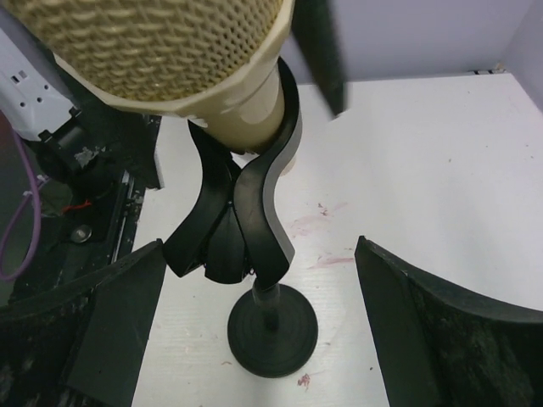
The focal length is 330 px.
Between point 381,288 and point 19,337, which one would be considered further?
point 381,288

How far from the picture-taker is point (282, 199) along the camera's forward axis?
1.702 feet

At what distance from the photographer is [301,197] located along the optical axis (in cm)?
52.0

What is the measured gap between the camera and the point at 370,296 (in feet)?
0.425

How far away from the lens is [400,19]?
630 mm

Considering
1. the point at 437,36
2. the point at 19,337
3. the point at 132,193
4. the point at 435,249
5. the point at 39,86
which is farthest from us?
the point at 437,36

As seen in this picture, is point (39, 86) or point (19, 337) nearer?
point (19, 337)

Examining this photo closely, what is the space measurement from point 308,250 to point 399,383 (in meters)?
0.367

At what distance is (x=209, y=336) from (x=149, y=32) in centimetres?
39.4

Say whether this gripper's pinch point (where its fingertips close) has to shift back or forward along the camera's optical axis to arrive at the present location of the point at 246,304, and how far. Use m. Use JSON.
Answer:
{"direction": "forward", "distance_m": 0.272}

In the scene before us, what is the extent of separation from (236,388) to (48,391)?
344 millimetres

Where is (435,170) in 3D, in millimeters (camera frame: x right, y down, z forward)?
(263, -56, 539)

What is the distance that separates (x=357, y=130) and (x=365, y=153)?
0.057 metres

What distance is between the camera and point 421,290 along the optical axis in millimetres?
89

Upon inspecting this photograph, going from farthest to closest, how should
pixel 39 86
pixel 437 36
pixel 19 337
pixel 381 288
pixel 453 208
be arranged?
pixel 437 36, pixel 453 208, pixel 39 86, pixel 381 288, pixel 19 337

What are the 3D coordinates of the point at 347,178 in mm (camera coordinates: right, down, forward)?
(119, -43, 538)

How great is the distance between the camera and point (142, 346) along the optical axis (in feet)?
0.407

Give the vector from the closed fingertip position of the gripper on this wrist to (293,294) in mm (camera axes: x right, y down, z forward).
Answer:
(31, 94, 276)

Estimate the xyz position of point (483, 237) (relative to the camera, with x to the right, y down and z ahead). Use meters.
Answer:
(0.296, 0.046, 0.466)

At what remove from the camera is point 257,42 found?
0.289 feet

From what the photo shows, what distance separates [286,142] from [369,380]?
1.096ft

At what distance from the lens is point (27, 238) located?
0.496 m

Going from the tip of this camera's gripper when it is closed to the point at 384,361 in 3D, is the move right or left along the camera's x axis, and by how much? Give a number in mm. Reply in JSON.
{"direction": "right", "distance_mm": 44}

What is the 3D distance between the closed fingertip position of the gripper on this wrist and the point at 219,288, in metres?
0.313

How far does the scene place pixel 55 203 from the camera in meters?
0.534

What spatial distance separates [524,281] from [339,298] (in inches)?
9.56
